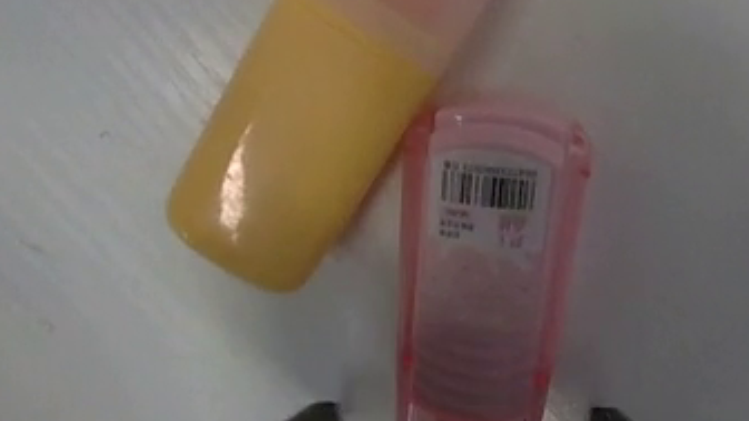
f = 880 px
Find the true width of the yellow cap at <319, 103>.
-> 2.3 cm
